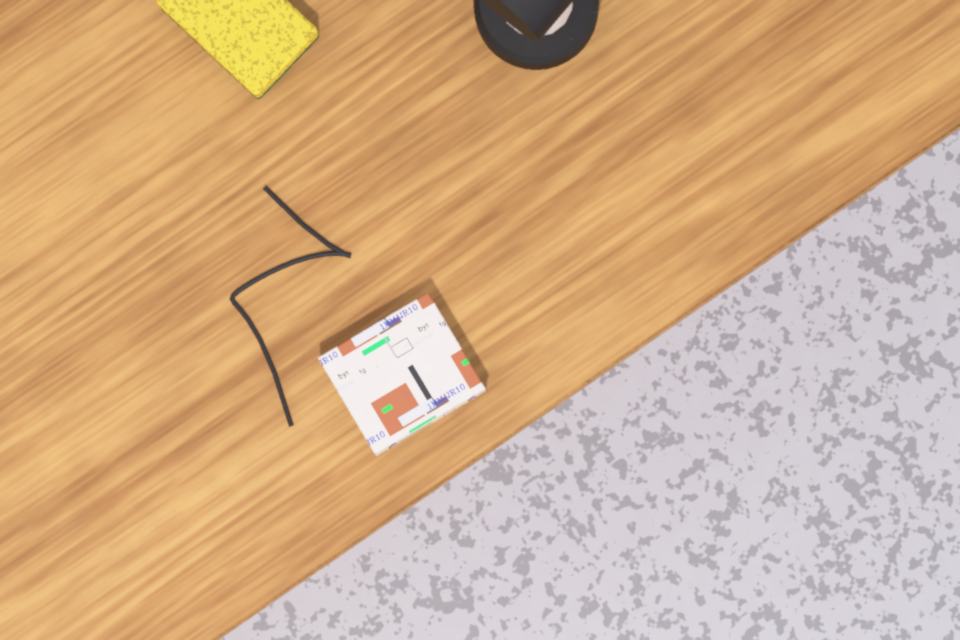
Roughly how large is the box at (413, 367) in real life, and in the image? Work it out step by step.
Actual span ≈ 8.1 cm
Endpoints: (347, 406), (456, 342)
Span in pixels = √((456 − 347)² + (406 − 342)²) = 126 px
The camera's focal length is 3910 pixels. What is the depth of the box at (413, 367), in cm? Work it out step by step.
Depth = focal length × actual span / span in pixels = 3910 × 8.1 / 126 = 251.4 cm
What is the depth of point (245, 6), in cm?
255.7
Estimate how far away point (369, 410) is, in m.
2.529
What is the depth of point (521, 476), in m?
3.293
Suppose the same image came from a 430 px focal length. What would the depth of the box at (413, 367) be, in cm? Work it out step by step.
Depth = focal length × actual span / span in pixels = 430 × 8.1 / 126 = 27.6 cm
